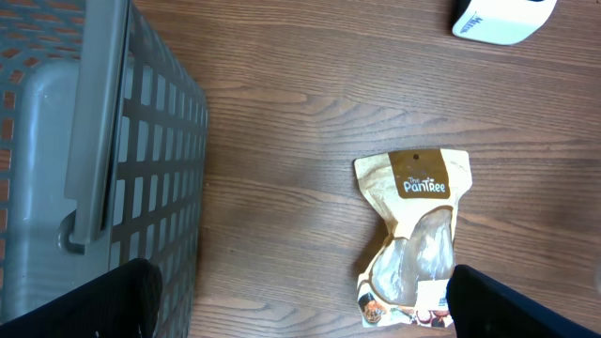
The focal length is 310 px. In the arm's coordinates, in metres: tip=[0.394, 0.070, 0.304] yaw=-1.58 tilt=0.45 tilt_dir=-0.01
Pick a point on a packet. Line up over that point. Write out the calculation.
Packet: at (414, 181)
Where the gripper would land: (301, 193)
Offset right in the image ≈ 0.139 m
Offset up in the image ≈ 0.018 m
Image right, in the arm's axes = (cos(yaw), sin(yaw)) = (cos(-1.58), sin(-1.58)) = (-0.009, -1.000)
Image up, in the arm's axes = (-sin(yaw), cos(yaw)) = (1.000, -0.009)
Move = offset right × image right + offset up × image up = 0.139 × (-0.009, -1.000) + 0.018 × (1.000, -0.009) = (0.017, -0.139) m
Target = tip + move = (0.394, 0.070) + (0.017, -0.139) = (0.411, -0.069) m
Distance to move = √(0.017² + (-0.139)²) = 0.140 m
Lined up to begin with (within 0.02 m)? 0.140 ≥ 0.02, so no
